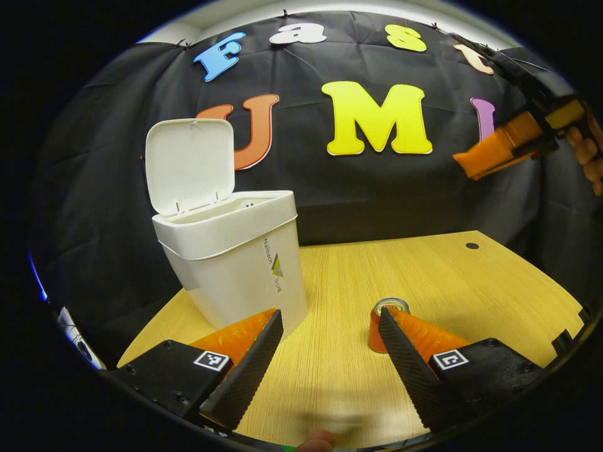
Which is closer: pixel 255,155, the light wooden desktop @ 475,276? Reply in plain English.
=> Looks like the light wooden desktop @ 475,276.
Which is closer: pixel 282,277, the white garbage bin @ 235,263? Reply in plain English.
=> Looks like the white garbage bin @ 235,263.
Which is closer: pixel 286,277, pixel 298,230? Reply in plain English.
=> Looks like pixel 286,277.
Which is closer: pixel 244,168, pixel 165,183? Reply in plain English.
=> Looks like pixel 165,183.
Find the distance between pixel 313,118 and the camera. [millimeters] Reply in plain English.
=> Pixel 313,118 sits about 516 millimetres away.
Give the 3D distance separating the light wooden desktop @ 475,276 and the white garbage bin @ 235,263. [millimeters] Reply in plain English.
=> The distance is about 537 millimetres.
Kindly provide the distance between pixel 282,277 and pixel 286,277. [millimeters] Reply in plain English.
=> About 12 millimetres apart.
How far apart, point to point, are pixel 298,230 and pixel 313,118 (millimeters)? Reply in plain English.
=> That's roughly 401 millimetres.
